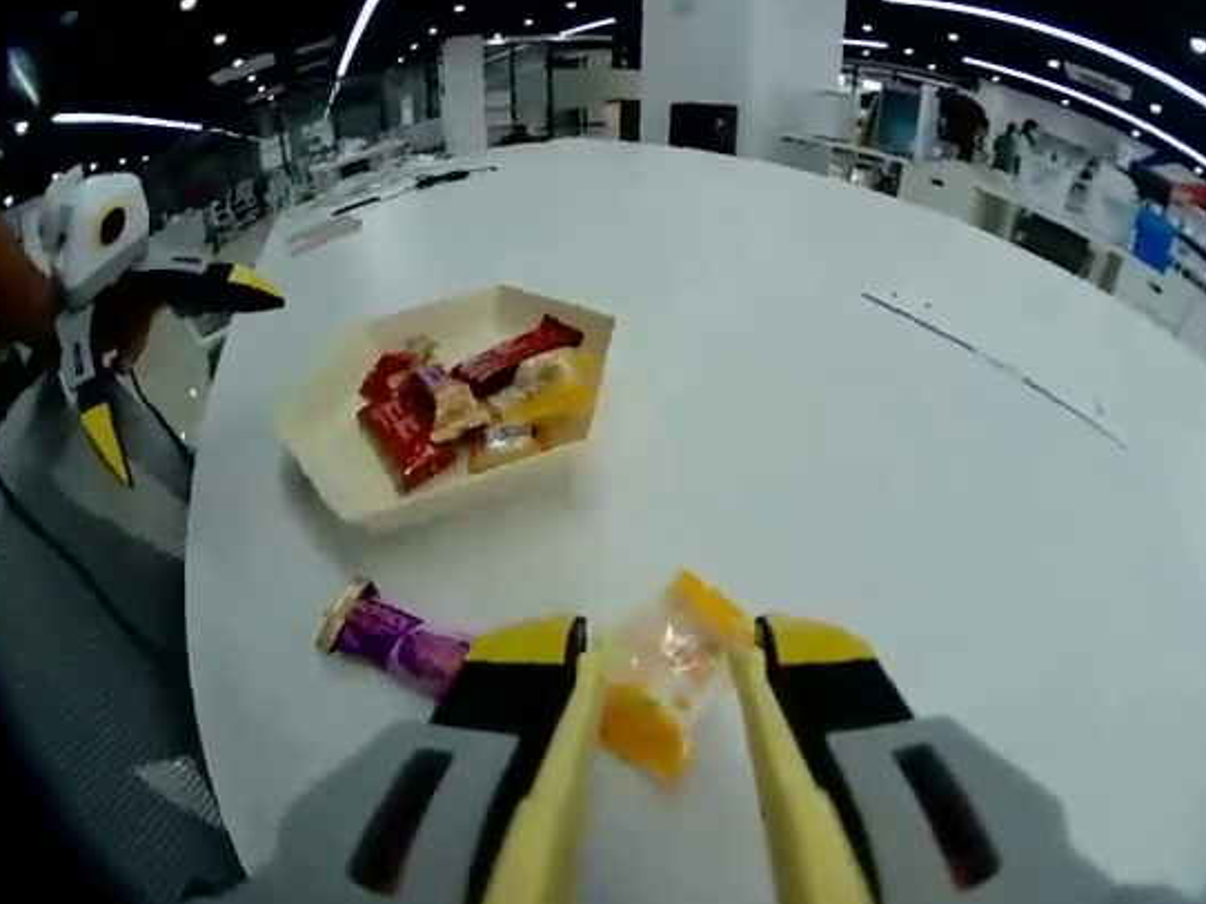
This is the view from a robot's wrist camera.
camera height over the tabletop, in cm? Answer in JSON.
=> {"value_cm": 17.1}
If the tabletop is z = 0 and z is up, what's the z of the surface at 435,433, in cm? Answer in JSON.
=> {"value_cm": 2.3}
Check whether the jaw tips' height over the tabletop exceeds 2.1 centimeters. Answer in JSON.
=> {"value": true}
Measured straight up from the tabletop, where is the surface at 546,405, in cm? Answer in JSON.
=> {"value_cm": 2.9}
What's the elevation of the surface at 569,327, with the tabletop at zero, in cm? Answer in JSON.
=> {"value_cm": 2.0}
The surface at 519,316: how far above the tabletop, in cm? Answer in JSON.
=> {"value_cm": 1.7}
